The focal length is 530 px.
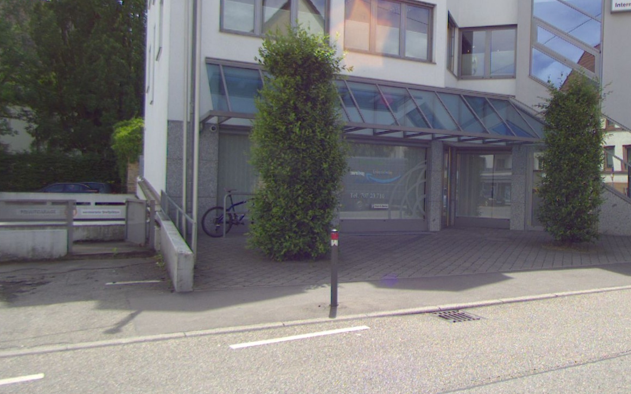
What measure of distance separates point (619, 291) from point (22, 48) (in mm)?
36581

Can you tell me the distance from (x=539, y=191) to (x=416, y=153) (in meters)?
3.64

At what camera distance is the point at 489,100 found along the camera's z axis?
14893 mm

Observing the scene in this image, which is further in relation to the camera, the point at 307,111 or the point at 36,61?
the point at 36,61

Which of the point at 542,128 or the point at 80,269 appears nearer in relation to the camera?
the point at 80,269

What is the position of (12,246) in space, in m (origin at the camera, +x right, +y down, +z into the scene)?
(-4.95, 0.78, 9.60)

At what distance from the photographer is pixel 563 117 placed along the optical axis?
11.5m

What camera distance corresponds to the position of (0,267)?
8.49 meters

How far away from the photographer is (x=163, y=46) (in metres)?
12.1

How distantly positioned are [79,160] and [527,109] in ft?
98.8

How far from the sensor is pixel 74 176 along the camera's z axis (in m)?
36.4

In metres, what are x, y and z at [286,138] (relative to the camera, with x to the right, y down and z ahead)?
(-0.48, -0.96, 9.26)

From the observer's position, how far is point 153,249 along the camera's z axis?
400 inches

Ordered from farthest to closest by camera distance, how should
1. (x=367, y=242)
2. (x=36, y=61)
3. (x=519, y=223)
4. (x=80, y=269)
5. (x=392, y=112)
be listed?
(x=36, y=61), (x=519, y=223), (x=392, y=112), (x=367, y=242), (x=80, y=269)

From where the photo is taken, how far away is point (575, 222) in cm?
1166

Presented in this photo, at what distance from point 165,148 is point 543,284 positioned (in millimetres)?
8346

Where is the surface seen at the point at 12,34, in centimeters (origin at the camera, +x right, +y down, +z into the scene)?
(-1883, -982, 3622)

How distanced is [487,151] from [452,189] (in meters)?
1.60

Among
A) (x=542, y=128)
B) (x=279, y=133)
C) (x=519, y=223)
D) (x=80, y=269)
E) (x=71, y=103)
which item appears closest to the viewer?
(x=80, y=269)

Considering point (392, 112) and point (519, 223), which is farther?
point (519, 223)

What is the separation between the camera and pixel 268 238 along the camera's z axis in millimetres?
9421

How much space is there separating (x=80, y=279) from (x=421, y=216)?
9.15 meters

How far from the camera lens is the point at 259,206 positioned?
31.5 ft
